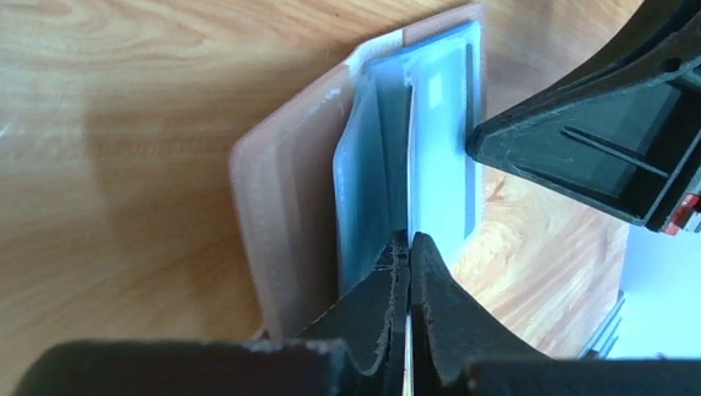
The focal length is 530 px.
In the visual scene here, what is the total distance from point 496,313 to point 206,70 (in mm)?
246

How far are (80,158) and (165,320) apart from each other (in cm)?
4.3

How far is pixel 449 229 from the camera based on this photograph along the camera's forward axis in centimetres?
20.5

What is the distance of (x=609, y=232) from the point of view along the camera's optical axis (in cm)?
57.4

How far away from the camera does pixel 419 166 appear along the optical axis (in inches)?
6.89

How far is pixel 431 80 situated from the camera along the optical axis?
0.591 feet

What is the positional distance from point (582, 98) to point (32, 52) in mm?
172

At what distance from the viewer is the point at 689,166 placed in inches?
7.68

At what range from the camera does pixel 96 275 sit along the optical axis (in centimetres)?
11.4

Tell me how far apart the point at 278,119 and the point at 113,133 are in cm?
3.9

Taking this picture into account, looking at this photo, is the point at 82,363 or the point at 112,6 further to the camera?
the point at 112,6

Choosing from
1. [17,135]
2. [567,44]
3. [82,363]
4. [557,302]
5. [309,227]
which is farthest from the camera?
[557,302]

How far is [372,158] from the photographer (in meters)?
0.158

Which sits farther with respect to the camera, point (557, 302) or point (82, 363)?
point (557, 302)

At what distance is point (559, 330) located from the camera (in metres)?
0.459

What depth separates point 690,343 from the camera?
0.698 metres

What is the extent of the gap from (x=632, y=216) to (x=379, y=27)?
5.05 inches

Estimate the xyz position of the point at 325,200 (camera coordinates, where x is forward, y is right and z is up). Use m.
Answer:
(0.156, -0.007, -0.001)

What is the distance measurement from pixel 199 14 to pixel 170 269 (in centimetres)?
5.8

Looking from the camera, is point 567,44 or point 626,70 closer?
point 626,70

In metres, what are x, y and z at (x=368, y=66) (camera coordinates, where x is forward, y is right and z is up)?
(0.163, 0.006, 0.041)

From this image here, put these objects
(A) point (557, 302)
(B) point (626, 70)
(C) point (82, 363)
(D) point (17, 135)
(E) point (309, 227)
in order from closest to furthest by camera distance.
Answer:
1. (C) point (82, 363)
2. (D) point (17, 135)
3. (E) point (309, 227)
4. (B) point (626, 70)
5. (A) point (557, 302)

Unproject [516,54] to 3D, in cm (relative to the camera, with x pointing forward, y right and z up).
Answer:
(26.6, 8.6, 7.5)
